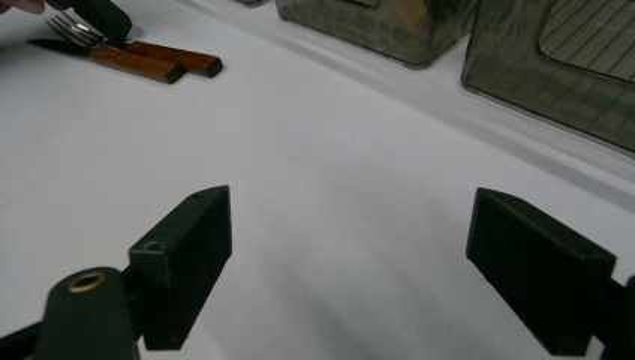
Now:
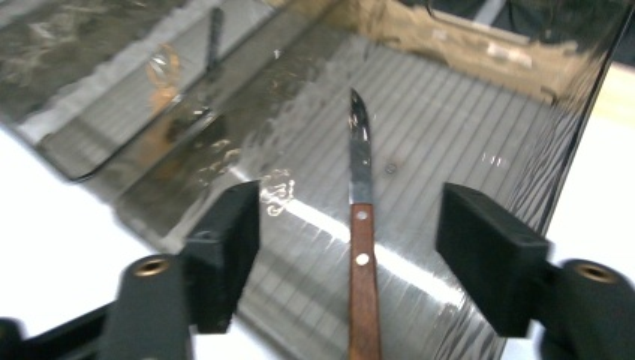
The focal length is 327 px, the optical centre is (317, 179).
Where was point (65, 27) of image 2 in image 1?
out of view
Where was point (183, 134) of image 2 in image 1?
out of view
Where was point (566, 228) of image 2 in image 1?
out of view
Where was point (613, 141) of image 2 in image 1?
out of view
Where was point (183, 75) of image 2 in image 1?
out of view
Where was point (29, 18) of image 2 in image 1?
out of view
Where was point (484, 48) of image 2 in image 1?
out of view
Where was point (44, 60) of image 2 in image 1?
out of view
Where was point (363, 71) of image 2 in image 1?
out of view
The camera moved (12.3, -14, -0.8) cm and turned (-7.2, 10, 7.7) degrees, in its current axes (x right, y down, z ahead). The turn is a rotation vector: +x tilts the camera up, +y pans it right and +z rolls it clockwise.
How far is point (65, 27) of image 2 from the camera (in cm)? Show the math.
Match in image 1: out of view, so can't triangulate
Depth ~ 33.9 cm
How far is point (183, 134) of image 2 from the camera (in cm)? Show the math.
Match in image 1: out of view, so can't triangulate
Depth ~ 18.2 cm
